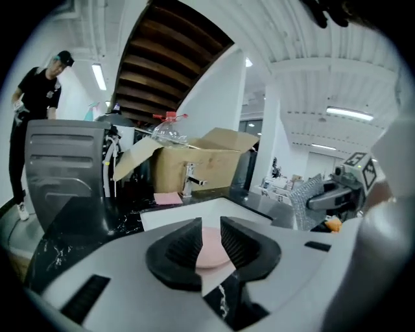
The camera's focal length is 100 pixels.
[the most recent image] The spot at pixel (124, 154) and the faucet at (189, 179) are 0.515 m apart.
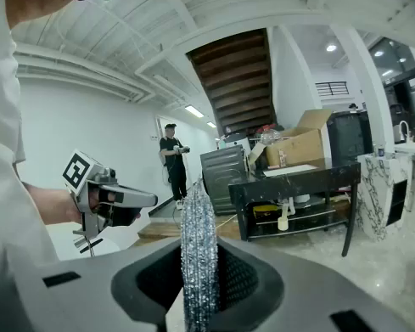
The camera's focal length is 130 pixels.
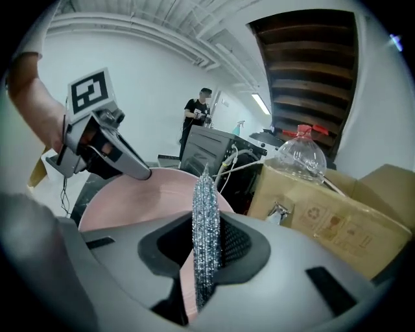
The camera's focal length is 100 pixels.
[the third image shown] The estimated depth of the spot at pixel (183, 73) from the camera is 1.560 m.
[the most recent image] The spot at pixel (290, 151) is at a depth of 0.348 m.
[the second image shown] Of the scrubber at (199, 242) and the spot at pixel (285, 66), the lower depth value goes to the scrubber at (199, 242).
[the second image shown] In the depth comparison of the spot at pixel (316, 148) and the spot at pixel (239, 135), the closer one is the spot at pixel (316, 148).
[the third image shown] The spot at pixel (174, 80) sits 1.548 m from the camera.
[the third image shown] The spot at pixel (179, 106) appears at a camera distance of 1.847 m.
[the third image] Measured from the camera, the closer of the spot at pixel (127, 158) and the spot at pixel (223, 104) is the spot at pixel (127, 158).
